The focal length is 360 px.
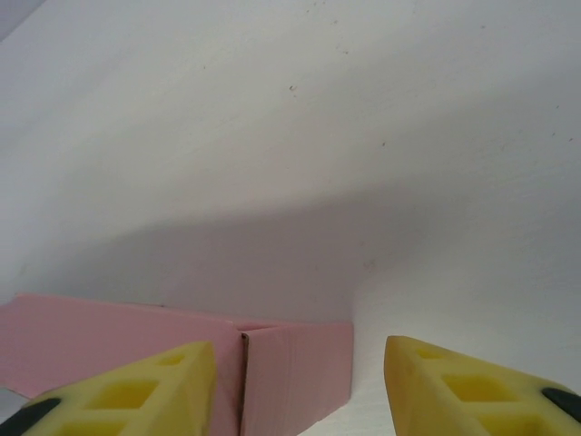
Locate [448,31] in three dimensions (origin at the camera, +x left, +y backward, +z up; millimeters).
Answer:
(-91, -204, 108)

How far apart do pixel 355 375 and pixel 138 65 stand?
33.4cm

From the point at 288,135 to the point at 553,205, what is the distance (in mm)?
155

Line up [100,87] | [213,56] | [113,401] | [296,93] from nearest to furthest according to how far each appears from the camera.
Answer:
[113,401]
[296,93]
[213,56]
[100,87]

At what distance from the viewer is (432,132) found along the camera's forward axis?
0.644 ft

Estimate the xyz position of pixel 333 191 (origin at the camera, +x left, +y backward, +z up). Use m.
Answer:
(-0.025, -0.217, 0.016)

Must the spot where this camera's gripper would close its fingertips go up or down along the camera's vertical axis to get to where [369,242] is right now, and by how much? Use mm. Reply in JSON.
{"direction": "up", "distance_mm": 22}

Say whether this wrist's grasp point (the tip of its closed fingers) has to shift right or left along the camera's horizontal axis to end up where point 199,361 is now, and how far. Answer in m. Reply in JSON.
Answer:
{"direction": "left", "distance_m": 0.022}

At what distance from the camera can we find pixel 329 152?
22.4 centimetres

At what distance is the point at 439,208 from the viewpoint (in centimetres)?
18.6

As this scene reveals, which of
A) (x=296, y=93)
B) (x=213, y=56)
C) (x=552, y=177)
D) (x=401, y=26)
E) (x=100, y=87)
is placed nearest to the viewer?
(x=552, y=177)

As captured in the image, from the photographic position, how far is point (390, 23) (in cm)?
22.3

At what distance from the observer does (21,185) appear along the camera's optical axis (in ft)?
1.321

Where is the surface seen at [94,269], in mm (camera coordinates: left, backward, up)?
(173, -308, -45)

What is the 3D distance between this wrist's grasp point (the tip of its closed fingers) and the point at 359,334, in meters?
0.108

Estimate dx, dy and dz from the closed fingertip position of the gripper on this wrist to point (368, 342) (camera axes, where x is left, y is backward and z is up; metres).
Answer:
(-0.039, -0.096, -0.031)

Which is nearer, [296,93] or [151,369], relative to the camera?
[151,369]

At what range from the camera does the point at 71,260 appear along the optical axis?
1.074 feet

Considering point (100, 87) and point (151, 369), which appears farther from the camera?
point (100, 87)

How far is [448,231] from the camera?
182mm

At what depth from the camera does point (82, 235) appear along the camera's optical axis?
328mm

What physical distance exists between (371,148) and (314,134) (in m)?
0.041

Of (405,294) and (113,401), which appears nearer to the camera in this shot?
(113,401)

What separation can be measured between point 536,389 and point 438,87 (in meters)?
0.176

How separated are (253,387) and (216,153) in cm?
19.3

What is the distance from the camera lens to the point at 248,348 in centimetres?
11.1

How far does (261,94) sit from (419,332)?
0.191 metres
